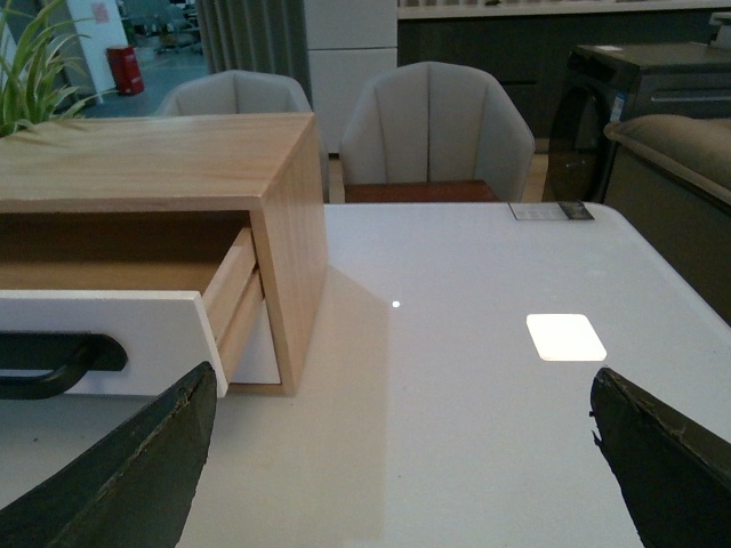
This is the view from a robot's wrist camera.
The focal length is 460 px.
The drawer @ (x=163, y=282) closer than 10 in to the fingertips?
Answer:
no
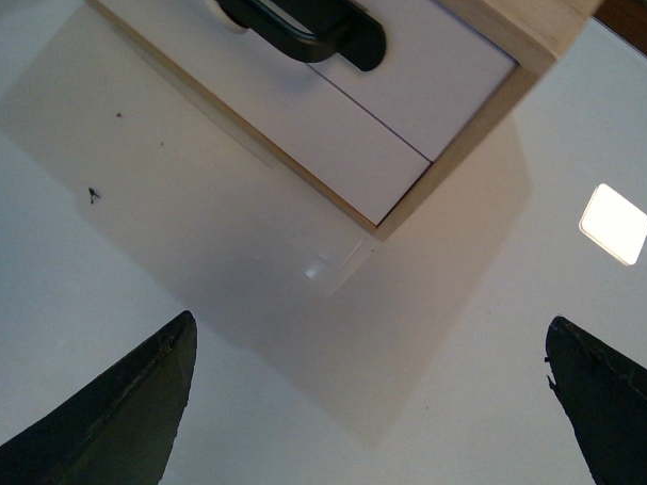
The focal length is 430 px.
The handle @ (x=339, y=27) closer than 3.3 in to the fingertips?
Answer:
no
